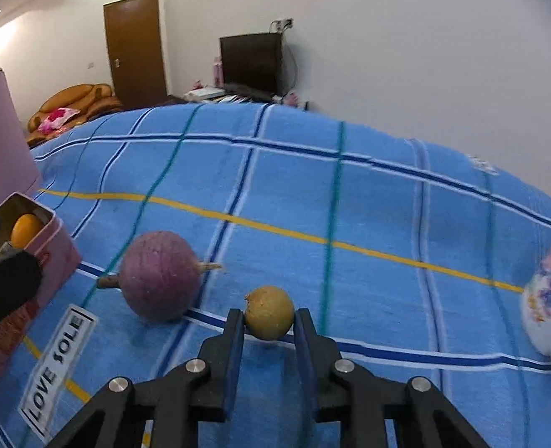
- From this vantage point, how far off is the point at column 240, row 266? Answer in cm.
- 16.4 cm
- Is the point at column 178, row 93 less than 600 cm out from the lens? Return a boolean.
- True
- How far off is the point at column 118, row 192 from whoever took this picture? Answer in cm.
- 21.4 cm
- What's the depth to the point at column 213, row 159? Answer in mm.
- 225 mm
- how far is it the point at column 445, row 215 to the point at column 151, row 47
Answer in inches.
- 175.3 in
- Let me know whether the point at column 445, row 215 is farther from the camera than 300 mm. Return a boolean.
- False
